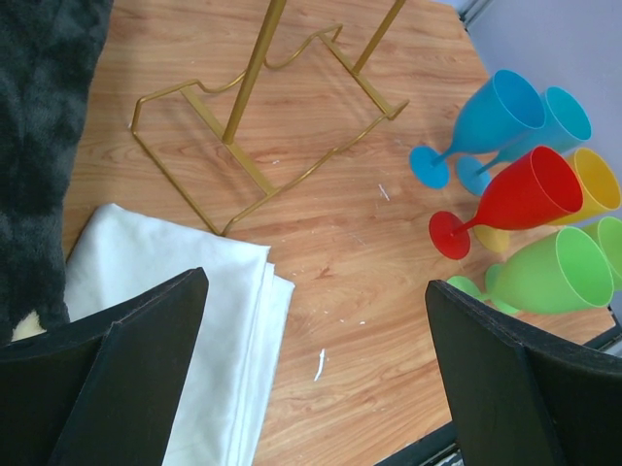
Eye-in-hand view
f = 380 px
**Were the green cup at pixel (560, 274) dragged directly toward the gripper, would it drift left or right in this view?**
left

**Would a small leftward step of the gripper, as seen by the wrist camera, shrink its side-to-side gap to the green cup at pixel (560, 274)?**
no

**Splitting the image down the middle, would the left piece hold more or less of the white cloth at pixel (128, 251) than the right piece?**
more

